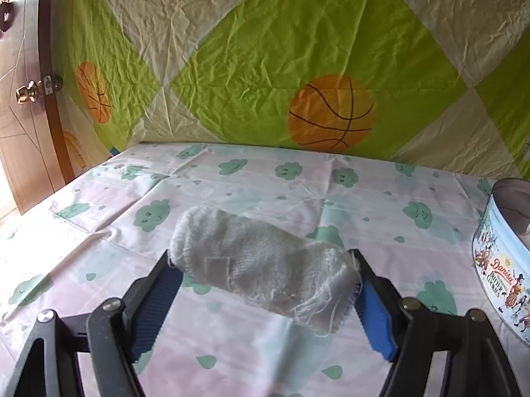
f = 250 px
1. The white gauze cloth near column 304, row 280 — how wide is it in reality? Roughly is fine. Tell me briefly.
About 3cm, judging by the image.
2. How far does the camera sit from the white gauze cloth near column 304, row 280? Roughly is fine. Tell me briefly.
9cm or so.
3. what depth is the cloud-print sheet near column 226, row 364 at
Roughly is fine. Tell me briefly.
14cm.
